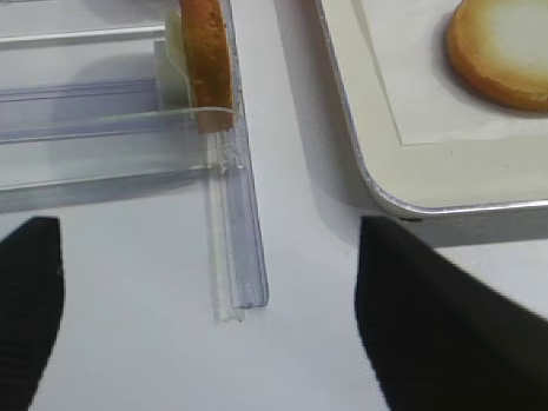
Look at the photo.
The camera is 27.7 cm above the table.
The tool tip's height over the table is 16.1 cm.
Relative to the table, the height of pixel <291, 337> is 0.0 cm.
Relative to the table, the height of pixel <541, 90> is 1.9 cm.
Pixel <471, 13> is 1.8 cm above the table.
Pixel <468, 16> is 1.8 cm above the table.
